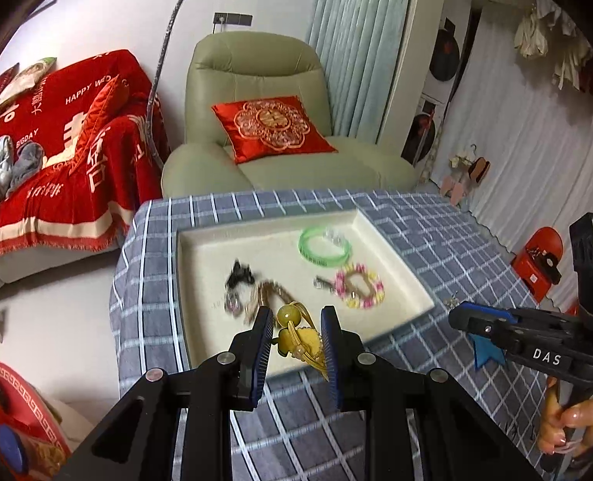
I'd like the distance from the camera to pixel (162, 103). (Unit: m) Around 1.112m
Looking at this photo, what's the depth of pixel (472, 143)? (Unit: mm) Around 1731mm
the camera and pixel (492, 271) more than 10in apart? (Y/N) Y
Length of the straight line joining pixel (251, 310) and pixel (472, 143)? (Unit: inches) Around 99.4in
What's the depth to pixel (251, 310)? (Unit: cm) Around 24.9cm
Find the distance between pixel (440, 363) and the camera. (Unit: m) Around 0.229m
